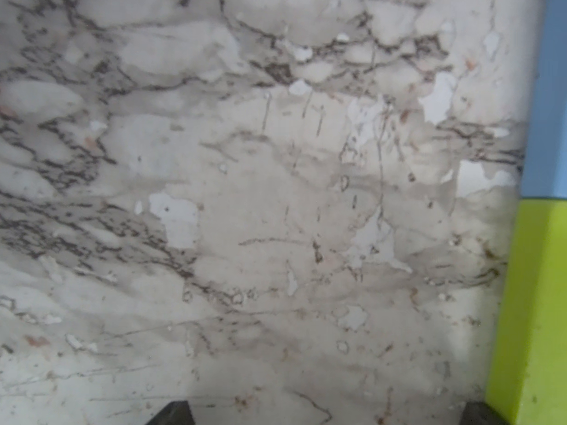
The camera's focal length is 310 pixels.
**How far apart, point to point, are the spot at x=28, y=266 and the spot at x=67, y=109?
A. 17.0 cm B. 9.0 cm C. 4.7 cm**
C.

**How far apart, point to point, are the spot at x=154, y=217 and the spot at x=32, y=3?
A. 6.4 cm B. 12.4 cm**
A.

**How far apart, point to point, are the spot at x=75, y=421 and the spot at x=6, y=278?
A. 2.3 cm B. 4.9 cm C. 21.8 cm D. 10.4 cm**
B.

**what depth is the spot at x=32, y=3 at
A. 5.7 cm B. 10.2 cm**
B.

